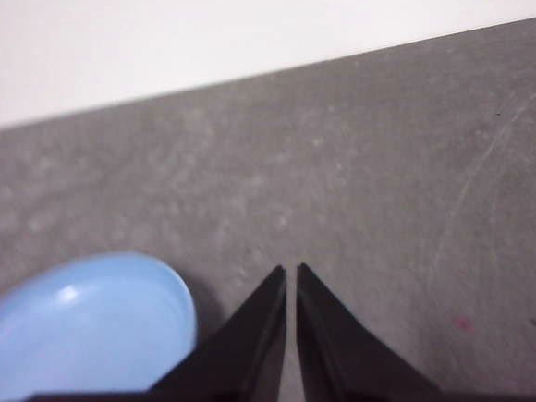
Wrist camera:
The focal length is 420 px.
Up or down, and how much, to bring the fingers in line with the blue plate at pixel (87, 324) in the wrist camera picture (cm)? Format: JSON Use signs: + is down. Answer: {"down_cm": 13.9}
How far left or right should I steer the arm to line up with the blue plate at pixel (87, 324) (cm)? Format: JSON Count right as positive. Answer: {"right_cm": -14.9}
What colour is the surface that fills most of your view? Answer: Grey
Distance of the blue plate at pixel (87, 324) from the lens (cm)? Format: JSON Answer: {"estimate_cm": 30.8}
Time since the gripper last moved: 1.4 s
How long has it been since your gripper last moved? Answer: 1.4 s
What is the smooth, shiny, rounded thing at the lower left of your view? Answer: It looks like a light blue plate or shallow bowl, partly out of view.
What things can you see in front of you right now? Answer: I can see a rounded plate or bowl on a grey surface, a pale area behind it, and my dark gripper fingers.
